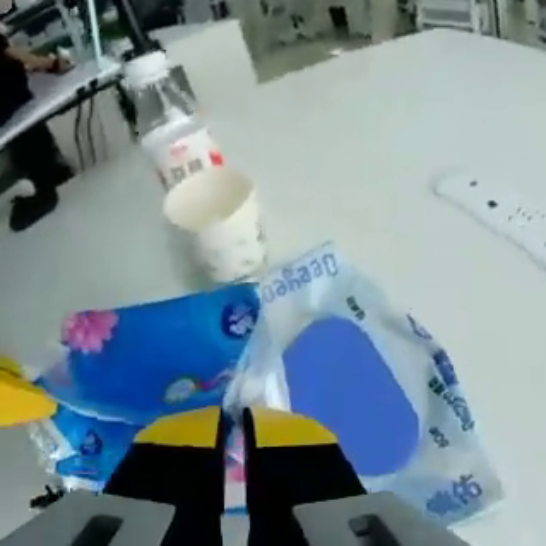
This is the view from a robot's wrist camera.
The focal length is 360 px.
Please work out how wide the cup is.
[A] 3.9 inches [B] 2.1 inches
B
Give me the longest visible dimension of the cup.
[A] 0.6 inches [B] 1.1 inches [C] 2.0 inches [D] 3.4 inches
D
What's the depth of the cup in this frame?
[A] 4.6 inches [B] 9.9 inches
B
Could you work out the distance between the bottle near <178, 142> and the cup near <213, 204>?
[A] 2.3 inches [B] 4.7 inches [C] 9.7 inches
A
